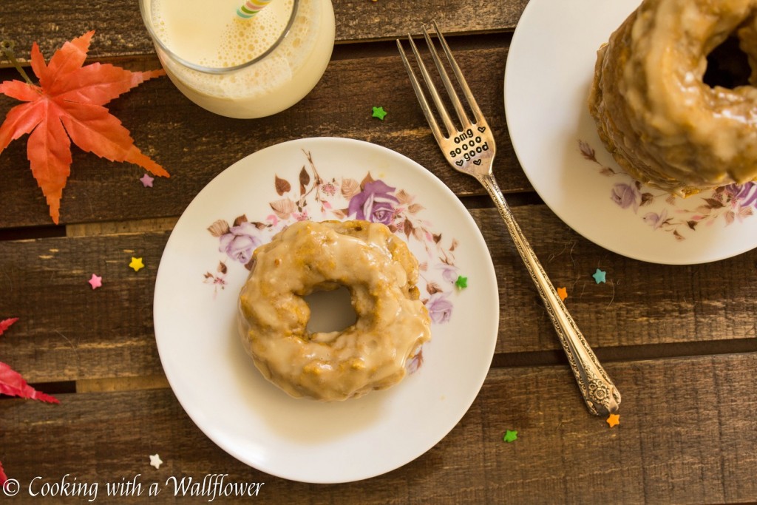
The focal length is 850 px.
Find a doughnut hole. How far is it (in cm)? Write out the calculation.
Location: (330, 310)
Opposite edges: (310, 315), (351, 304)
Size in the image = √((351 - 310)² + (315 - 304)²) = 42 px
Actual size ≈ 1.8 cm
Distance from the camera = focal length · actual size / size in the image = 850 · 1.8 / 42 = 36.4 cm
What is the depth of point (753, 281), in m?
0.39
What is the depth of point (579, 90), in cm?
37.3
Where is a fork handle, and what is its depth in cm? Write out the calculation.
Location: (559, 316)
Opposite edges: (484, 174), (609, 412)
Size in the image = √((609 - 484)² + (412 - 174)²) = 269 px
Actual size ≈ 12.0 cm
Distance from the camera = focal length · actual size / size in the image = 850 · 12.0 / 269 = 37.9 cm
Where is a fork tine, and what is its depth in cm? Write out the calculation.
Location: (446, 78)
Opposite edges: (424, 26), (466, 127)
Size in the image = √((466 - 424)² + (127 - 26)²) = 109 px
Actual size ≈ 4.9 cm
Distance from the camera = focal length · actual size / size in the image = 850 · 4.9 / 109 = 38.2 cm
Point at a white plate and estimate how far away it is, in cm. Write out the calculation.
Location: (236, 377)
Opposite edges: (224, 171), (421, 452)
Size in the image = √((421 - 224)² + (452 - 171)²) = 343 px
Actual size ≈ 14.9 cm
Distance from the camera = focal length · actual size / size in the image = 850 · 14.9 / 343 = 36.9 cm
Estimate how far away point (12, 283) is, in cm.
38.8
